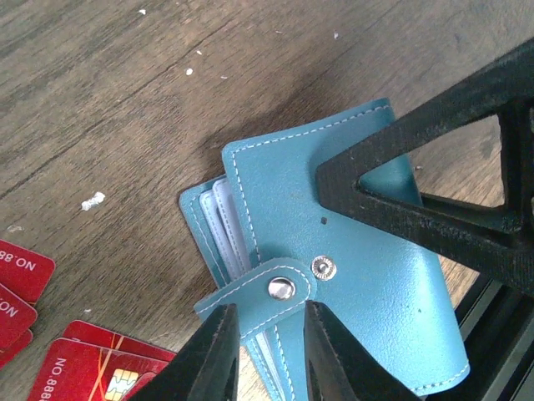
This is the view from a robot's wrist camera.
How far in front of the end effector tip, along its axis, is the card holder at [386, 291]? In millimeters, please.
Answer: 18 mm
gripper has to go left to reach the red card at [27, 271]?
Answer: yes
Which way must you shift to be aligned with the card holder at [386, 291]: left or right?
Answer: right
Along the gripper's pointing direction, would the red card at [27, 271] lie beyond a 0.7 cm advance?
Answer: yes
